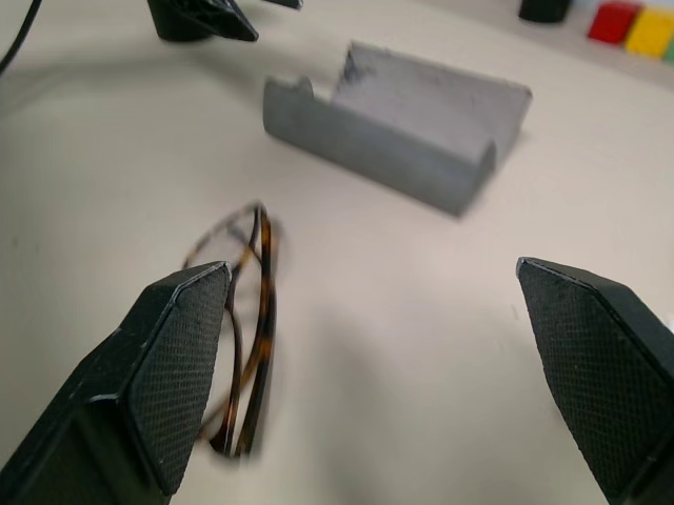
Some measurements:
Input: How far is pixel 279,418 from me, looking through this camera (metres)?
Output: Looks like 0.158 metres.
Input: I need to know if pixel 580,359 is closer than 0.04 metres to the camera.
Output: No
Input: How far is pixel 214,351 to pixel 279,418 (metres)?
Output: Around 0.079 metres, point to point.
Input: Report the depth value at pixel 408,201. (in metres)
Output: It's roughly 0.256 metres from the lens.
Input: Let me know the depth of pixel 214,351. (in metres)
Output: Estimated at 0.091 metres.
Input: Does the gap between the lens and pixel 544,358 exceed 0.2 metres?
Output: No
